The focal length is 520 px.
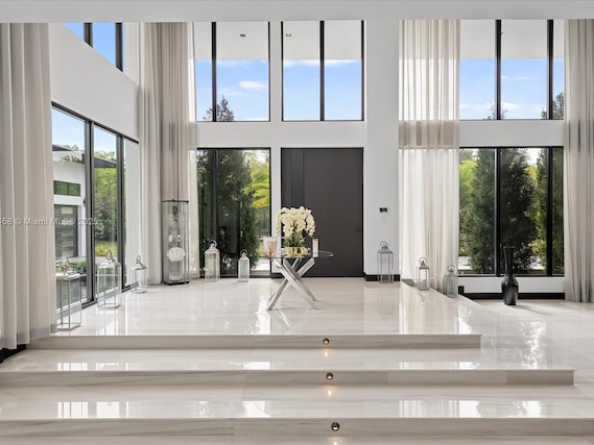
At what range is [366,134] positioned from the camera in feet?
28.5

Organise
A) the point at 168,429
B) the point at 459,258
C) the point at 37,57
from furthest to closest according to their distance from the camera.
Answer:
1. the point at 459,258
2. the point at 37,57
3. the point at 168,429

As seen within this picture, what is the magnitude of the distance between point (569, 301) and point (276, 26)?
6955 millimetres

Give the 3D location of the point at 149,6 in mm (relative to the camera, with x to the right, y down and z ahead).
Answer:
(-974, -1429, 3421)

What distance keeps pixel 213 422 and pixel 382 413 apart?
1.15m

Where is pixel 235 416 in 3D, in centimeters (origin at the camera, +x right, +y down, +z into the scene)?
(-42, 131, 350)

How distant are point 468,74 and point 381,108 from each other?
6.33ft

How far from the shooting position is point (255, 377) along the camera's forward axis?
13.4ft

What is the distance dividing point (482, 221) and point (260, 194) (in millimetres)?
3989

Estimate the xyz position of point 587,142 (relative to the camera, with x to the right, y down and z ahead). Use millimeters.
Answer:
(4936, -1367, 8774)

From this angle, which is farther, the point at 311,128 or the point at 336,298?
the point at 311,128

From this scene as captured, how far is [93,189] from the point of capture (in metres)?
6.78

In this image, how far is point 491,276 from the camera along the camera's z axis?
9.12 metres

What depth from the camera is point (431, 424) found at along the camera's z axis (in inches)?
136

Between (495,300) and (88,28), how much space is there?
763 cm

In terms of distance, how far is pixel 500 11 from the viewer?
3537 millimetres

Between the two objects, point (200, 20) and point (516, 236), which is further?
point (516, 236)

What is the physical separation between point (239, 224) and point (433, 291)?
3.55m

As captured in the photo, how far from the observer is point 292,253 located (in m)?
6.09

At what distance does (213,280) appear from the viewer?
29.0ft

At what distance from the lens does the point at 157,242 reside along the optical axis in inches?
339

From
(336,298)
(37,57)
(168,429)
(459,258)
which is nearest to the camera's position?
(168,429)

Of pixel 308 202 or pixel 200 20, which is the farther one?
pixel 308 202
